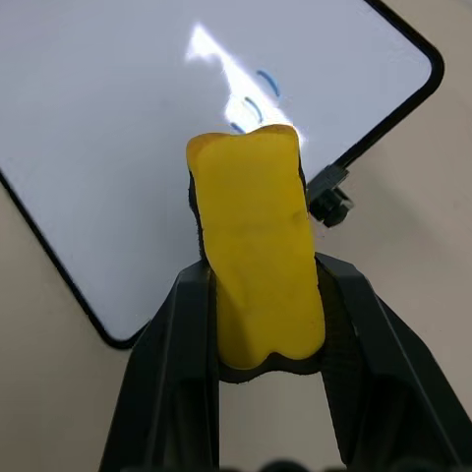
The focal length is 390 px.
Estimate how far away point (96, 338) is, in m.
0.185
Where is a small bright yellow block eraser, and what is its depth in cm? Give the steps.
Pixel: (260, 250)
Edge pixels: (240, 135), (272, 352)
Size in pixels = √((272 − 240)² + (352 − 135)²) = 219 px
Physical size ≈ 5.3 cm
Distance from the camera = focal length × physical size / size in pixels = 390 × 5.3 / 219 = 9.4 cm
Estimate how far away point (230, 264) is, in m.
0.085
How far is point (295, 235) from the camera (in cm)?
8.8
